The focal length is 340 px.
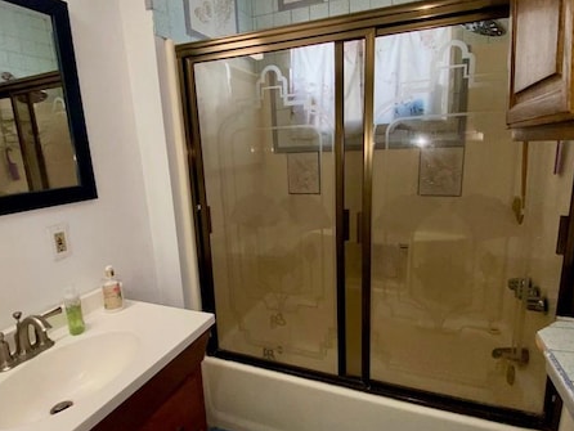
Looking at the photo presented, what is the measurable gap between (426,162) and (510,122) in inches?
29.9

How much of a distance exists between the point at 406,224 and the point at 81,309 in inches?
61.1

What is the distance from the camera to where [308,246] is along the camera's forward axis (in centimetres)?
193

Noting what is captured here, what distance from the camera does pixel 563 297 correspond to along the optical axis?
120 cm

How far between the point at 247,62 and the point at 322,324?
1.45 meters

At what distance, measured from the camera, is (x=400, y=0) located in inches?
76.2

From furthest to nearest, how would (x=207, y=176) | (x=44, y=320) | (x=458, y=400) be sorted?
1. (x=207, y=176)
2. (x=458, y=400)
3. (x=44, y=320)

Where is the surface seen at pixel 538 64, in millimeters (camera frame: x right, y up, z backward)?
(538, 321, -720)

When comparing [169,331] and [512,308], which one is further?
[512,308]

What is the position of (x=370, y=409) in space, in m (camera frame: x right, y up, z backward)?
(0.36, -0.85, -1.47)

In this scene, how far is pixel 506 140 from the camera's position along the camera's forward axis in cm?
156

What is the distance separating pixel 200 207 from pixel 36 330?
86 centimetres

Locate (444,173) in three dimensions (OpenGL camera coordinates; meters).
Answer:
(0.80, 0.21, -1.71)

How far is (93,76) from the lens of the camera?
1330 millimetres

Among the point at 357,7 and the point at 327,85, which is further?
the point at 357,7

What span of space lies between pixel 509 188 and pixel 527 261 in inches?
13.7

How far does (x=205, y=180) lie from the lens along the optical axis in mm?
1744

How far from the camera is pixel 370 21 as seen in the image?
1282mm

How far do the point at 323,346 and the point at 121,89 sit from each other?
1.59 metres

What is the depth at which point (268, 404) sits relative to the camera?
167 centimetres

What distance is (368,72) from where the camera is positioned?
137 cm

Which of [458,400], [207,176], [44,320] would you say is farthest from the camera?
[207,176]

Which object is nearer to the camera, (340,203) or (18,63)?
(18,63)
